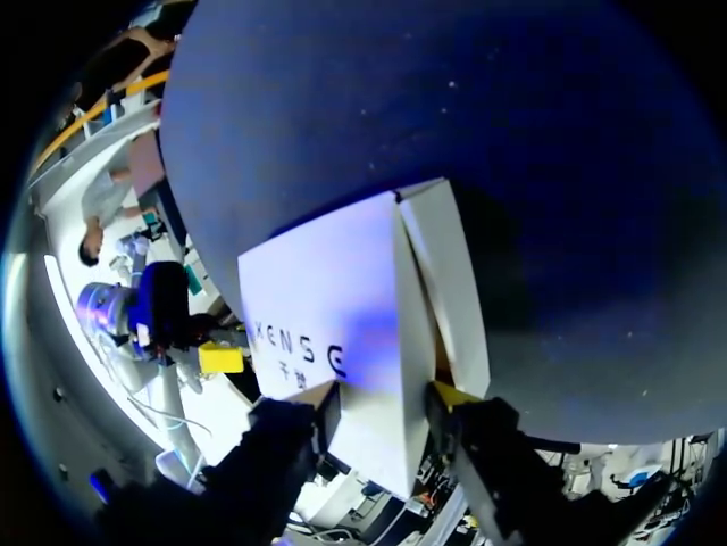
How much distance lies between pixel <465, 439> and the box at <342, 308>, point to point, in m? Roughly 0.072 metres.
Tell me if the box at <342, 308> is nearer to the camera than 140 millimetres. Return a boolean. True
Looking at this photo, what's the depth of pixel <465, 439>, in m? Roughly 0.066 metres.
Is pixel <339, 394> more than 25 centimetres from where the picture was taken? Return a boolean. False
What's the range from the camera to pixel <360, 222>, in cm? Roughly 8.8 centimetres.
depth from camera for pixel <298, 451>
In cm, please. Roughly 5.8 centimetres.
